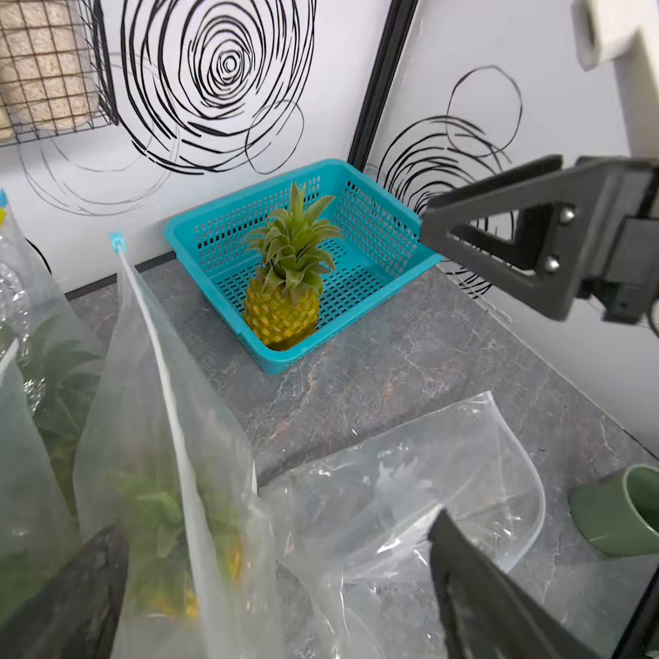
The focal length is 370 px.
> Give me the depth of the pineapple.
422 millimeters.
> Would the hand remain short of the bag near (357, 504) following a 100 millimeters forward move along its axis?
Yep.
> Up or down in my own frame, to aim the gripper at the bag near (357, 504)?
Down.
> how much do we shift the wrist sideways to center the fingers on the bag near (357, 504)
97 millimeters right.
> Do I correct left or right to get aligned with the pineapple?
Right.
